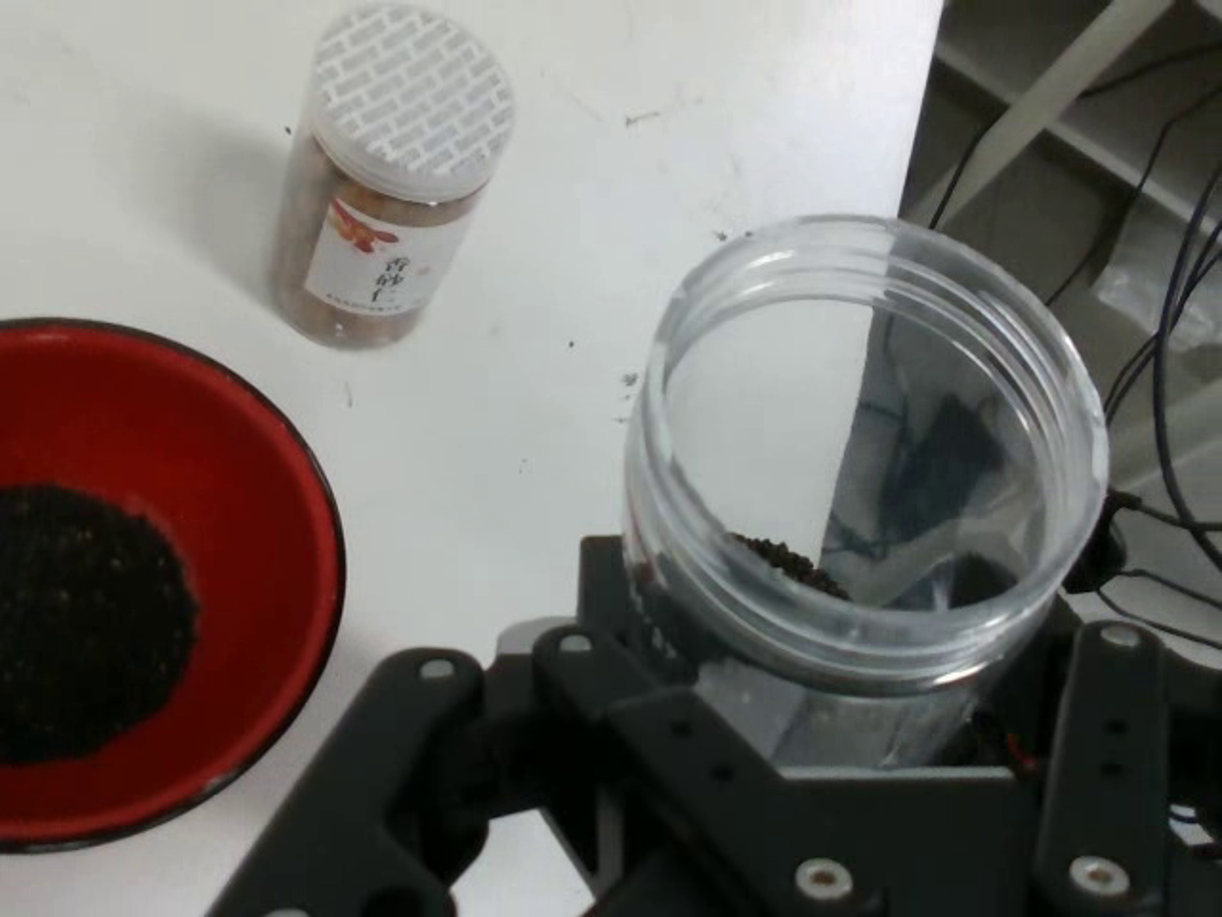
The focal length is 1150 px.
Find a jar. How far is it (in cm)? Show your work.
Position in the image: (405, 125)
Edges: (290, 155), (476, 201)
Span in pixels = sqrt((476 - 290)^2 + (201 - 155)^2) = 192 px
Actual span ≈ 6.4 cm
Depth = focal length * actual span / span in pixels = 1150 * 6.4 / 192 = 38.3 cm
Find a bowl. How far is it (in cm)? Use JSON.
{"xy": [121, 415], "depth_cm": 37.6}
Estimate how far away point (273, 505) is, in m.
0.372
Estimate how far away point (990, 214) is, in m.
1.477
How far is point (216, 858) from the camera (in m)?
0.366
